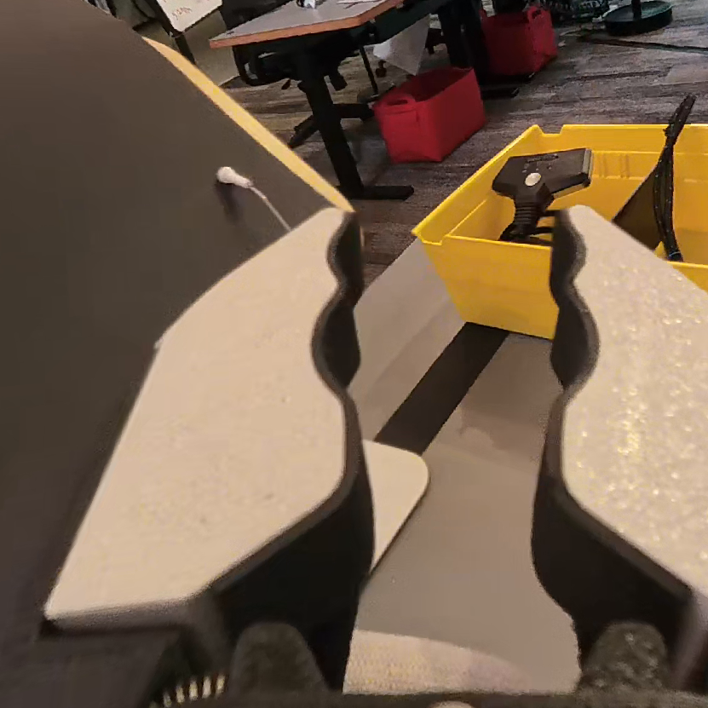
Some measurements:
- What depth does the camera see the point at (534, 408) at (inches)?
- approximately 19.8 in
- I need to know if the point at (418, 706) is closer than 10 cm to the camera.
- yes
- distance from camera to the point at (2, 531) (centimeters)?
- approximately 7.7 cm
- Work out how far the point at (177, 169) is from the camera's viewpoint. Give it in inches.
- approximately 17.0 in
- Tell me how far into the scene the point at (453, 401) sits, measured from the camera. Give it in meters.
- approximately 0.544 m
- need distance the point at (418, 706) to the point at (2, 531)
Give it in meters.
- approximately 0.046 m
